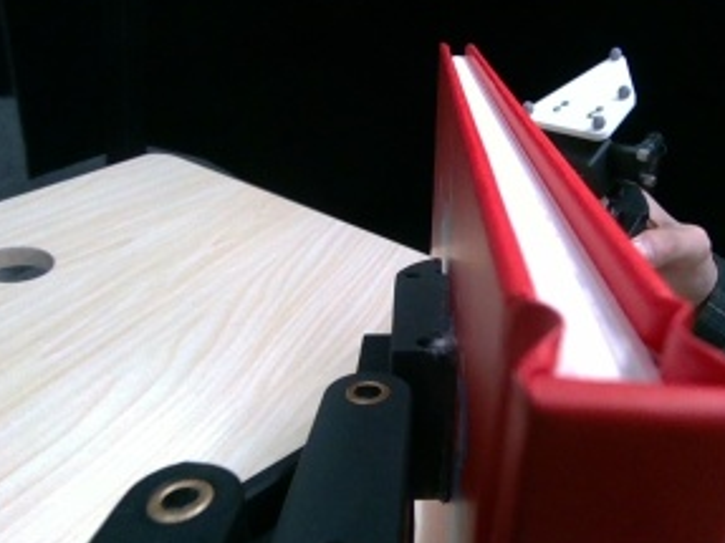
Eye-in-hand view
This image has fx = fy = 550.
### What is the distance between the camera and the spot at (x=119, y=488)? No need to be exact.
30 cm

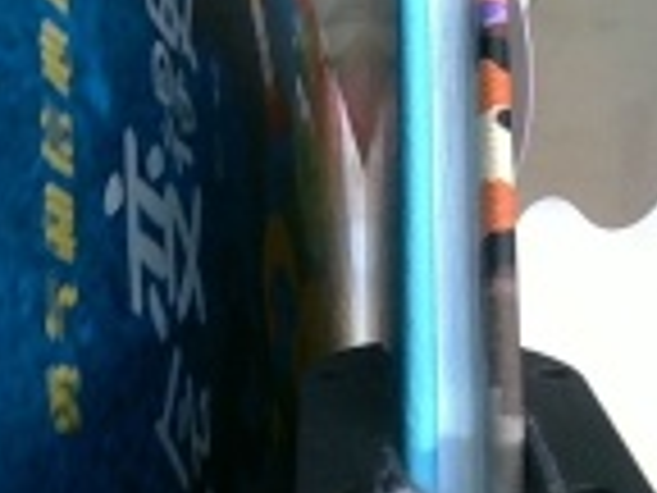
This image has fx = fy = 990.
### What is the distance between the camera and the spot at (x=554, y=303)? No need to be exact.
40 cm

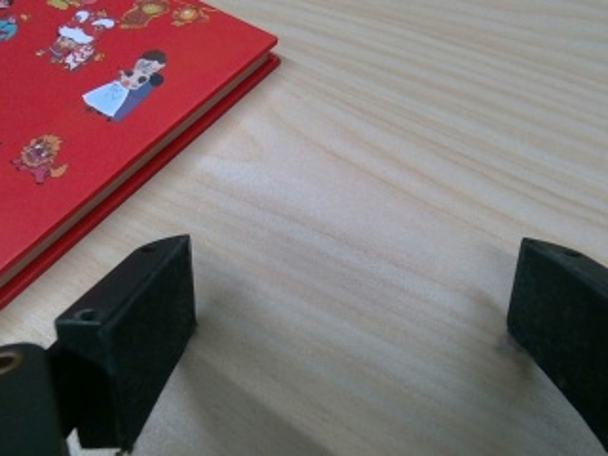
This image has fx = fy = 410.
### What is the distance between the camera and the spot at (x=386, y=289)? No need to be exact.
11 cm

